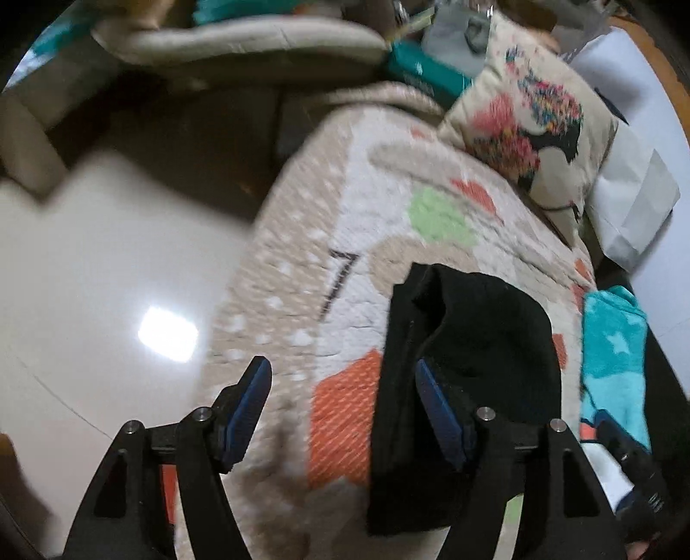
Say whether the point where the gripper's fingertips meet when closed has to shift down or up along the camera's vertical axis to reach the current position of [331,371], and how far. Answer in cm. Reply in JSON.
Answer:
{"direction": "down", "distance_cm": 2.2}

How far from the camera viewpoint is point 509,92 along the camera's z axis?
28.9cm

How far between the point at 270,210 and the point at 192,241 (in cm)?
37.7

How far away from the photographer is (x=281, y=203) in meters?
0.271

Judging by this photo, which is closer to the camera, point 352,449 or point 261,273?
point 352,449

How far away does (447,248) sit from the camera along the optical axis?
0.846ft

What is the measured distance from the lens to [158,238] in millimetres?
503

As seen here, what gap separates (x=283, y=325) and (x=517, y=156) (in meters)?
0.456

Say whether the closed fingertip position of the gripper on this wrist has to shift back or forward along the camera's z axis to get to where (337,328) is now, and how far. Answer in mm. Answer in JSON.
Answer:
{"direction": "forward", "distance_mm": 61}

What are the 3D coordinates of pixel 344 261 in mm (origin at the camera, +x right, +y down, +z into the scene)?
(0, -23, 218)

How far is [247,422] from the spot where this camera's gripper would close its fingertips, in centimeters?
6.3

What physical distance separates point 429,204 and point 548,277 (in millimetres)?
259

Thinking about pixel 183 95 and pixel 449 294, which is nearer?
pixel 449 294

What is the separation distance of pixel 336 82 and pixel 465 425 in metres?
0.492

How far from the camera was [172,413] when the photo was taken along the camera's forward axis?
38.0 centimetres

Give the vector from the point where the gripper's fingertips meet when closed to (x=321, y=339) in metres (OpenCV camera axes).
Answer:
(-0.016, 0.001, 0.055)

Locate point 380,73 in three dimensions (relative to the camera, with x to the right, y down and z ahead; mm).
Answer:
(67, -397, 365)

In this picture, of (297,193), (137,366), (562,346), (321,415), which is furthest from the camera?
(137,366)

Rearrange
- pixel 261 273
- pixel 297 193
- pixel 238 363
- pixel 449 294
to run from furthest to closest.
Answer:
1. pixel 297 193
2. pixel 261 273
3. pixel 238 363
4. pixel 449 294

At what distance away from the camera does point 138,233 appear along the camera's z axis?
48.4cm

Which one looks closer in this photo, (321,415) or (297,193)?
(321,415)

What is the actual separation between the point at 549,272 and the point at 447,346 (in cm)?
34.4

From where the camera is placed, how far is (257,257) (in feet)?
0.774

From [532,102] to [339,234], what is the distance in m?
0.436

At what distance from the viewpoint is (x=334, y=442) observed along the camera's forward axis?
153 mm

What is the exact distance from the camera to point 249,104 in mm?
807

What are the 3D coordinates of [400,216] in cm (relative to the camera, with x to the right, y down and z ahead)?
(5.6, -7.3, 25.3)
